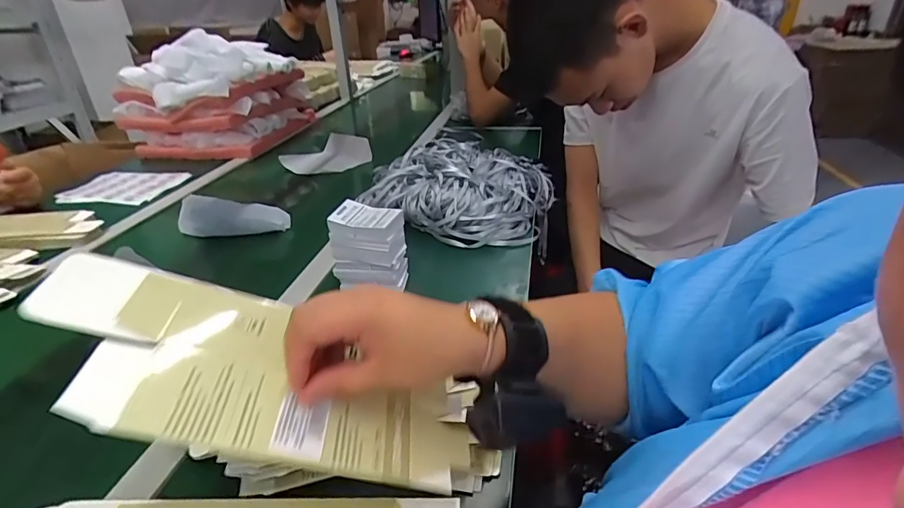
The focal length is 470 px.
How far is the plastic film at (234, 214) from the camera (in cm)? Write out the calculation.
Edges: (179, 213), (290, 228)
True size: about 19.9 cm
Size in pixels = sqrt((290 - 179)^2 + (228 - 213)^2) = 112 px
Distance = focal length * true size / size in pixels = 470 * 19.9 / 112 = 83.5 cm
